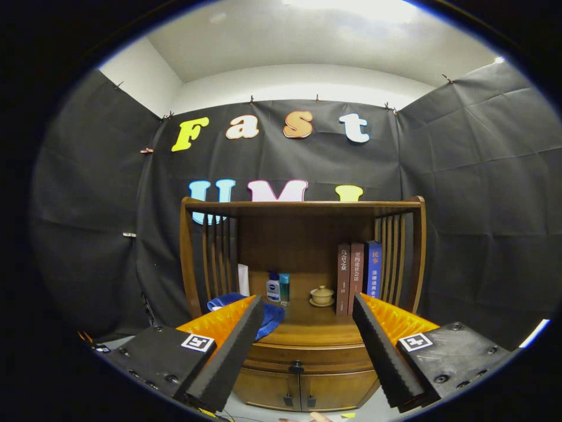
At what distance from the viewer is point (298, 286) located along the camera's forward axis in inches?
27.20

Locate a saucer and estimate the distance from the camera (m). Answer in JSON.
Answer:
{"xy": [322, 304], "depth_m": 0.574}

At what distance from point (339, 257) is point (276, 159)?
866 millimetres

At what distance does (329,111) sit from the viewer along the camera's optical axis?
121.6 cm

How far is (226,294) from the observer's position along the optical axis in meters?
0.521

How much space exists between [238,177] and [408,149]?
45.77 inches

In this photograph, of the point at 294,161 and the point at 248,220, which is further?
the point at 294,161

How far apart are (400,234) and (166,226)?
51.50 inches

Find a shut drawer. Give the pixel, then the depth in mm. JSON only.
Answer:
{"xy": [317, 356], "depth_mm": 317}

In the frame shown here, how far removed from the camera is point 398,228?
482mm

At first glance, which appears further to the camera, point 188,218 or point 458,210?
point 458,210

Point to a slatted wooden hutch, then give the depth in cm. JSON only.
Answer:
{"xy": [303, 205], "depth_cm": 39.0}

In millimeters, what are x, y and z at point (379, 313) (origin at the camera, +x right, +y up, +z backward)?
(60, -76, -93)

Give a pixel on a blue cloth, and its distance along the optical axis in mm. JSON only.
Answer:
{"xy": [271, 313], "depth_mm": 458}

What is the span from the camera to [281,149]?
3.913ft

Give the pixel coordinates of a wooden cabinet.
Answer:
[306, 375]

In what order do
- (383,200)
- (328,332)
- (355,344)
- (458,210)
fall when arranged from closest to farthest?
(355,344)
(328,332)
(458,210)
(383,200)

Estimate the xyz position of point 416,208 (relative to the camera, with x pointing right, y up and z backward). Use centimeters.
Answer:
(30.9, 1.1, -36.1)

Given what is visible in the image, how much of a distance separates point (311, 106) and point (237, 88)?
2.528 feet

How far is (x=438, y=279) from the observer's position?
0.690m

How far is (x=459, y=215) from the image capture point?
0.636m

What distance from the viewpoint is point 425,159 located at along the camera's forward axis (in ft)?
2.941
